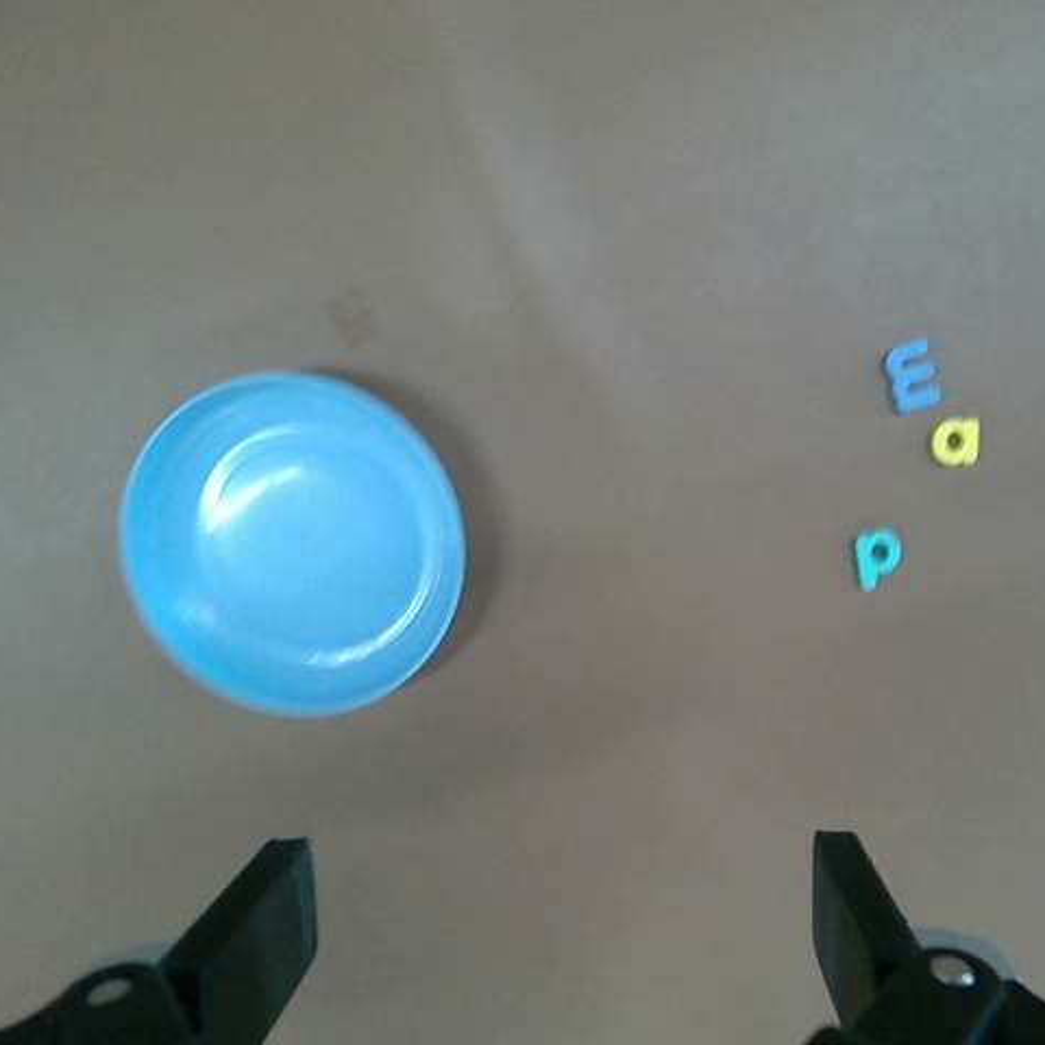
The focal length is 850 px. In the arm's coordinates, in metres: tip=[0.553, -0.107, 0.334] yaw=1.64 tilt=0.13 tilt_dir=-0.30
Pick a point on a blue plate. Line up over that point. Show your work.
Blue plate: pixel (292, 527)
Going straight down, the gripper lands at: (629, 519)
Gap right in the picture ≈ -0.199 m
Gap up in the picture ≈ -0.001 m
Picture right, in the arm's axes = (cos(yaw), sin(yaw)) = (cos(1.64), sin(1.64)) = (-0.069, 0.998)
Picture up, in the arm's axes = (-sin(yaw), cos(yaw)) = (-0.998, -0.069)
Move = gap right × picture right + gap up × picture up = -0.199 × (-0.069, 0.998) + (-0.001) × (-0.998, -0.069) = (0.015, -0.199) m
Goal = tip + move = (0.553, -0.107) + (0.015, -0.199) = (0.568, -0.306) m
Distance to move = √(0.015² + (-0.199)²) = 0.200 m
Already lined up (within 0.02 m)? 0.200 ≥ 0.02, so no
